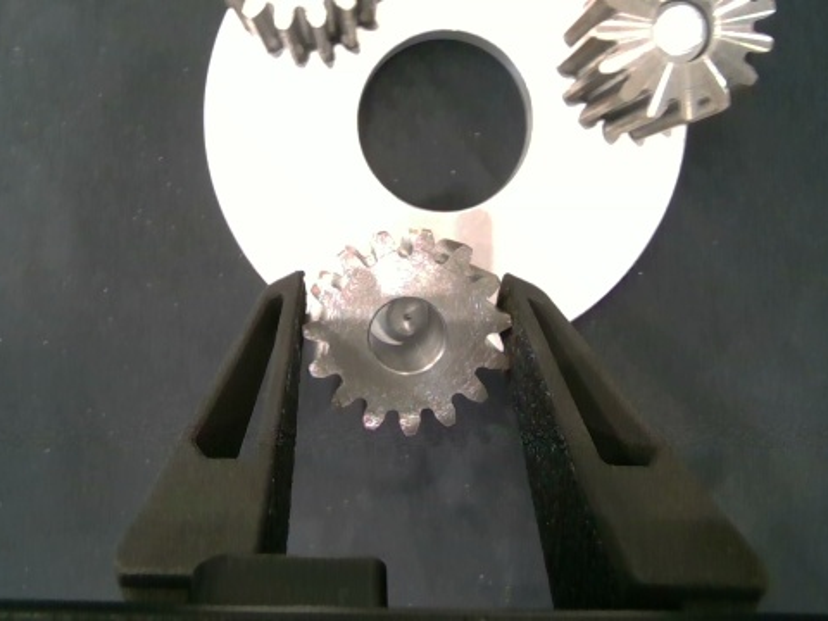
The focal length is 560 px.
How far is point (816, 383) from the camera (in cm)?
17.8
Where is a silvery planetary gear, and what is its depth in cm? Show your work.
Position in the image: (404, 337)
Edges: (346, 251), (458, 394)
Size in the image = √((458 - 346)² + (394 - 251)²) = 182 px
Real size ≈ 3.7 cm
Distance from the camera = focal length × real size / size in the image = 560 × 3.7 / 182 = 11.4 cm
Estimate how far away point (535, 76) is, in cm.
16.0
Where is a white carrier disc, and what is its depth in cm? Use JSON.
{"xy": [599, 206], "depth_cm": 16.5}
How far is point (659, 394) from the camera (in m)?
0.178
